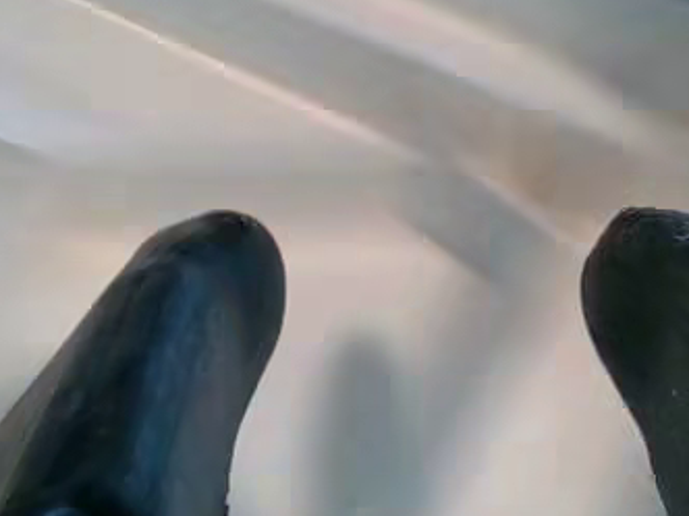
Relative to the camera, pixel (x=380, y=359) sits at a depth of 159 mm.
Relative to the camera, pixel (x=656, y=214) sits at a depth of 90 mm.
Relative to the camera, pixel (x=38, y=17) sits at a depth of 190 mm.
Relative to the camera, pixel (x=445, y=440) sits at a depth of 155 mm.
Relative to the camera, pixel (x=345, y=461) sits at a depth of 155 mm.
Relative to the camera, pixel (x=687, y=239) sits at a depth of 82 mm.
